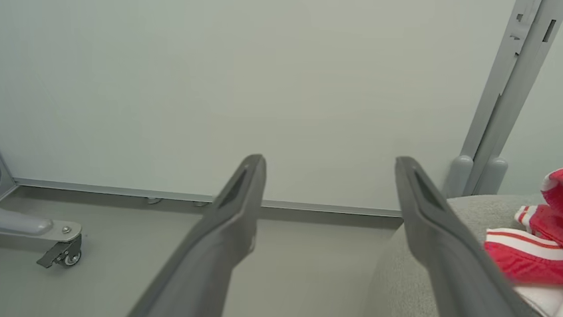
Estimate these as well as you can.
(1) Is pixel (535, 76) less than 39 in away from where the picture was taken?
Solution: yep
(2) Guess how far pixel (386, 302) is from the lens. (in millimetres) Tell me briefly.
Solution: From the lens, pixel (386, 302) is about 351 mm away.
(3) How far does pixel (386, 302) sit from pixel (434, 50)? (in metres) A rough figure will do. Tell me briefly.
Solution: Pixel (434, 50) and pixel (386, 302) sit about 0.39 m from each other.
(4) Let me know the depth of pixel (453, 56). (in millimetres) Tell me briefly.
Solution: Pixel (453, 56) has a depth from the camera of 499 mm.
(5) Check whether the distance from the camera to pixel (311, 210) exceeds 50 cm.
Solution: yep
